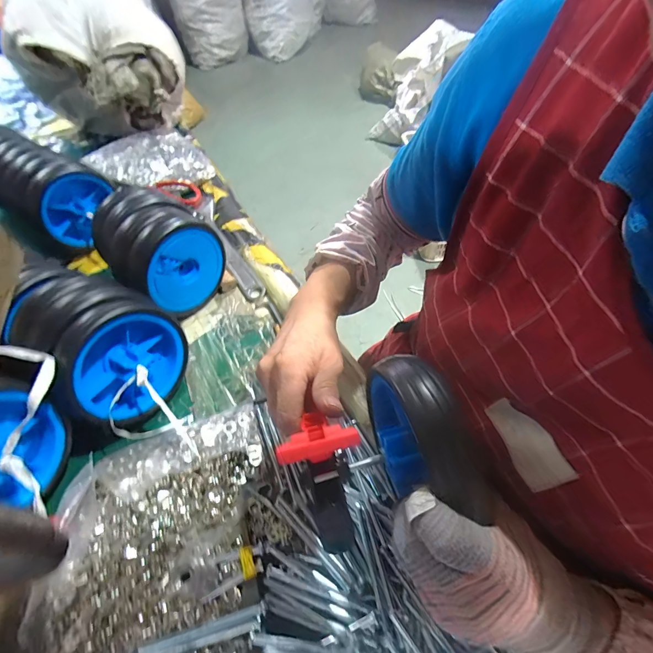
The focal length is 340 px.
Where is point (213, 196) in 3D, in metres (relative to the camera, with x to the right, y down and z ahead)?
(-0.218, -0.249, 0.659)

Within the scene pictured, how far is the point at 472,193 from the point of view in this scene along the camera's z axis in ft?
0.733

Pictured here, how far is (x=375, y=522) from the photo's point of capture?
319mm

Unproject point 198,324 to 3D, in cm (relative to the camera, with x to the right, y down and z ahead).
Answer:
(-18.3, -0.4, 48.9)

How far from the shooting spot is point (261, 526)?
33.5 centimetres

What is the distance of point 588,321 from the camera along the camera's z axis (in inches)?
7.00

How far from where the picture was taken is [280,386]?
26.8cm

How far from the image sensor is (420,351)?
0.337 m

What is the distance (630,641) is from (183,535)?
324 mm

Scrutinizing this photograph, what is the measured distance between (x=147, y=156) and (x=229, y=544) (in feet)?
2.334

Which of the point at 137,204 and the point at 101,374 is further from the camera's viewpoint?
the point at 137,204

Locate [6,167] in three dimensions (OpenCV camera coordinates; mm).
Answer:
(-518, -257, 555)

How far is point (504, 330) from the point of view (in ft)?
0.765

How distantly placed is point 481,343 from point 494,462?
0.095 m

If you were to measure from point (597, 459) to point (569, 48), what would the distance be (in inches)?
8.95

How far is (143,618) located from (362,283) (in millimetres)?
349

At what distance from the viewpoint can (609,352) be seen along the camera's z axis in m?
0.169

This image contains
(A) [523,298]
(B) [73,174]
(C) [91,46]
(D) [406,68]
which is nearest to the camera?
(A) [523,298]

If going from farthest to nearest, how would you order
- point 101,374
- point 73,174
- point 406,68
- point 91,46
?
point 406,68
point 91,46
point 73,174
point 101,374

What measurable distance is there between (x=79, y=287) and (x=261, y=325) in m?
0.214

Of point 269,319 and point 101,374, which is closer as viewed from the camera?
point 101,374

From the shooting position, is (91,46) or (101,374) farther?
(91,46)

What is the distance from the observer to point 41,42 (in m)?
0.670
